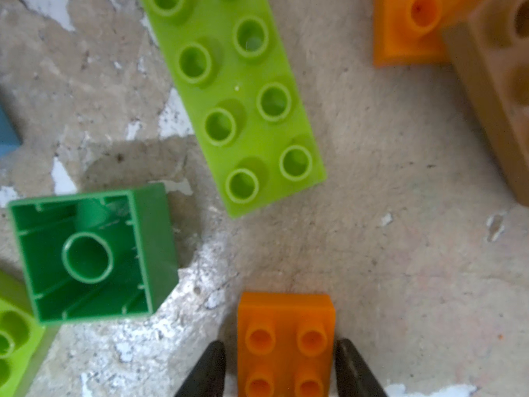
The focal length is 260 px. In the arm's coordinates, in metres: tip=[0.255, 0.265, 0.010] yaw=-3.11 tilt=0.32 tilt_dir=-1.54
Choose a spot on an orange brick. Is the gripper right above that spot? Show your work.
Orange brick: pixel (284, 366)
Where the gripper would land: (280, 356)
Offset right in the picture ~ 0.001 m
Offset up in the picture ~ 0.004 m
Picture right, in the arm's axes = (cos(yaw), sin(yaw)) = (cos(-3.11), sin(-3.11)) = (-1.000, -0.032)
Picture up, in the arm's axes = (-sin(yaw), cos(yaw)) = (0.032, -1.000)
Move = offset right * picture right + offset up * picture up = 0.001 * (-1.000, -0.032) + 0.004 * (0.032, -1.000) = (-0.001, -0.004) m
Goal = tip + move = (0.255, 0.265) + (-0.001, -0.004) = (0.254, 0.261) m
Distance to move = sqrt((-0.001)**2 + (-0.004)**2) = 0.004 m
Lined up (within 0.02 m)? 0.004 < 0.02, so yes
